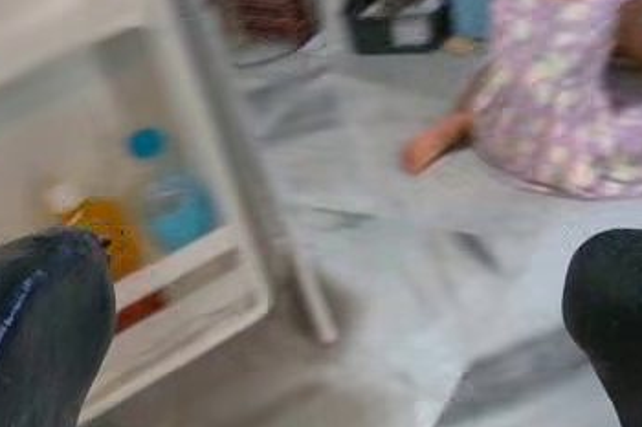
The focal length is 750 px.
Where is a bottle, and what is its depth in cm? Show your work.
Pixel: (177, 211)
Edges: (137, 132), (191, 240)
Size in pixels = sqrt((191 - 137)^2 + (240 - 132)^2) = 121 px
True size ≈ 11.2 cm
Depth = focal length * true size / size in pixels = 750 * 11.2 / 121 = 69.4 cm
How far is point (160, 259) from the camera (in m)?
0.70
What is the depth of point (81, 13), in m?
0.57
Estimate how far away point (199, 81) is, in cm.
62.9
